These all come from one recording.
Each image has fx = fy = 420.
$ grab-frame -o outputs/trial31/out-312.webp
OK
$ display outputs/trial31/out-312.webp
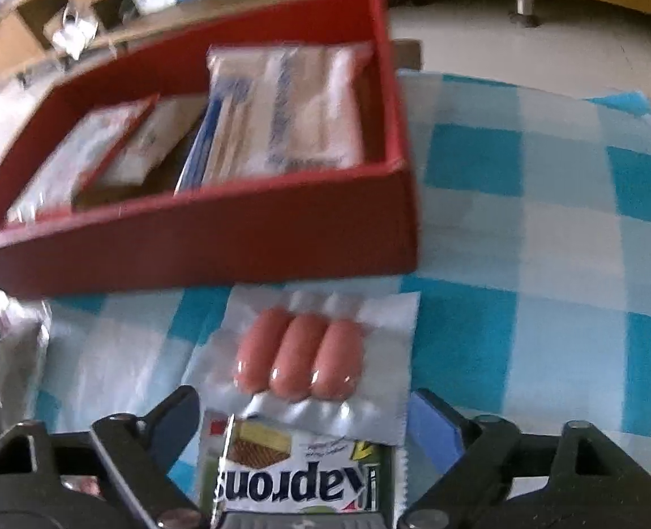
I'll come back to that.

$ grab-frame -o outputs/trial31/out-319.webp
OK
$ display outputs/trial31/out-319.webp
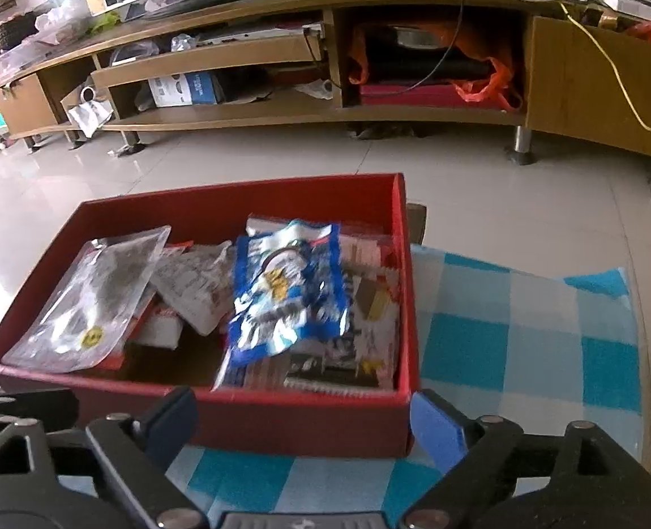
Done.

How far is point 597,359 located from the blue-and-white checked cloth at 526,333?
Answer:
5.7 cm
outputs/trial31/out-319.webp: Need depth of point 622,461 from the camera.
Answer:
6.2 cm
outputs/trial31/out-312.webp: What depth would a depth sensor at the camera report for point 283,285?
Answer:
20.8 cm
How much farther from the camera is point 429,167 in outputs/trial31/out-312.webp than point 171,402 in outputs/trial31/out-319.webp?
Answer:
12.1 cm
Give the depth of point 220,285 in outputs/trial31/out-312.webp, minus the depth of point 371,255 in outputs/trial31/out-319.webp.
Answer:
-6.2 cm
